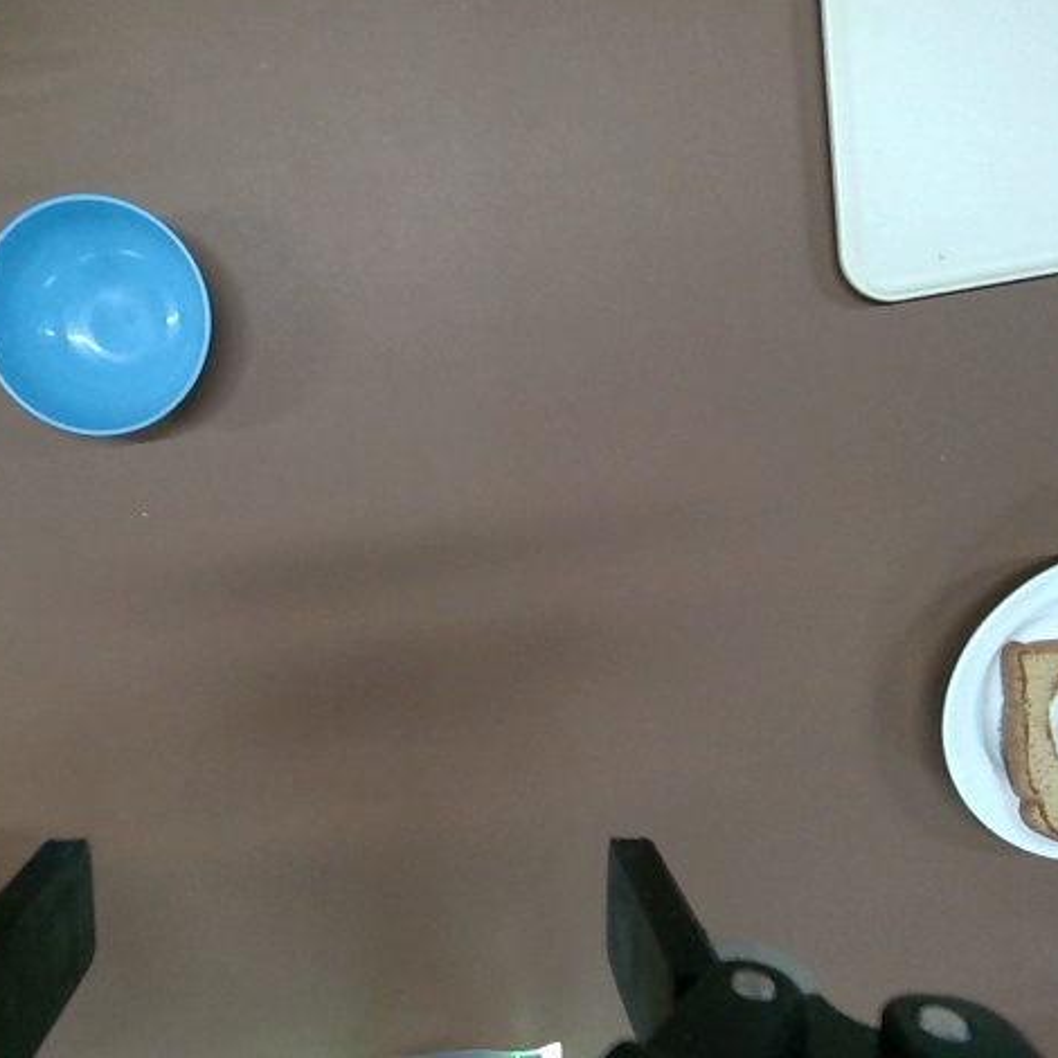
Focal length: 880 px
Measure the width of the blue bowl from the image. Measure in cm. Return JSON. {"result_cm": 13.6}
I'm wondering how far the blue bowl at (x=93, y=305) is from the cutting board at (x=973, y=88). Measure in cm. Return JSON. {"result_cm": 55.0}
